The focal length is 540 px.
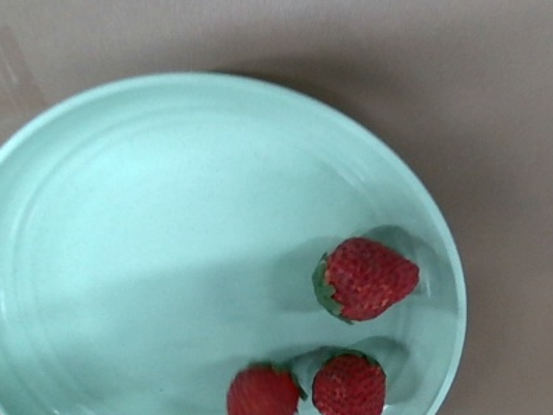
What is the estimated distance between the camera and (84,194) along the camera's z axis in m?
0.214

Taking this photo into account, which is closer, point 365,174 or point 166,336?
point 365,174

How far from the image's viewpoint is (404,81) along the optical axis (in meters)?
0.200

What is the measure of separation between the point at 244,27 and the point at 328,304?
10.7 cm

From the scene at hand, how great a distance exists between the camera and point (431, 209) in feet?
0.623

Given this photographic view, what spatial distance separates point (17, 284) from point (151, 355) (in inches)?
2.48

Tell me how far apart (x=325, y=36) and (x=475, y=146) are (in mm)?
72

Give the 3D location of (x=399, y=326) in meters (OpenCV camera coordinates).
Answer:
(0.052, 0.051, 0.226)

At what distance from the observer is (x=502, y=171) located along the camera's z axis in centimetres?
21.0

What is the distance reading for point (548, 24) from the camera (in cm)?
19.1

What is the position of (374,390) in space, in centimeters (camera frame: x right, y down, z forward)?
(4.1, 7.6, 22.0)

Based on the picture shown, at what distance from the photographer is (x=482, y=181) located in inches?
8.33

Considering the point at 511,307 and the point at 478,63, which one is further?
the point at 511,307

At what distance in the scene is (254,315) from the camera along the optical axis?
9.18 inches

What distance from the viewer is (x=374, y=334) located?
0.231m

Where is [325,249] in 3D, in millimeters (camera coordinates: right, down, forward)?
(20, 18, 221)

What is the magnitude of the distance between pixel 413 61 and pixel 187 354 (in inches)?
6.11

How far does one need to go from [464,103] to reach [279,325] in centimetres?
11.9

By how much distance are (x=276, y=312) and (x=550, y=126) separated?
0.134 meters

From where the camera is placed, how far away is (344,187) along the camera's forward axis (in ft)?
0.683
